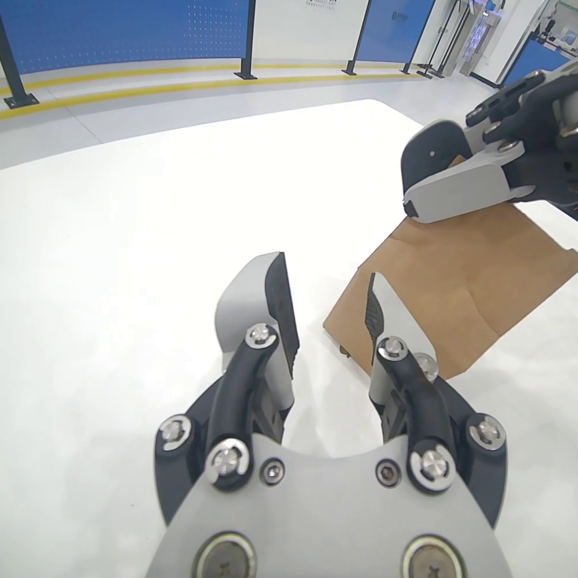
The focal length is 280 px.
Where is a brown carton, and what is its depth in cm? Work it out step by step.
Location: (462, 285)
Opposite edges: (396, 227), (496, 341)
Apparent size = √((496 - 396)² + (341 - 227)²) = 152 px
True size ≈ 8.7 cm
Distance = focal length × true size / apparent size = 280 × 8.7 / 152 = 16.0 cm
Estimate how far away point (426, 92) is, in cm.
354.8
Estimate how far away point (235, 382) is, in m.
0.075
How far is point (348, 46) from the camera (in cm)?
280.9
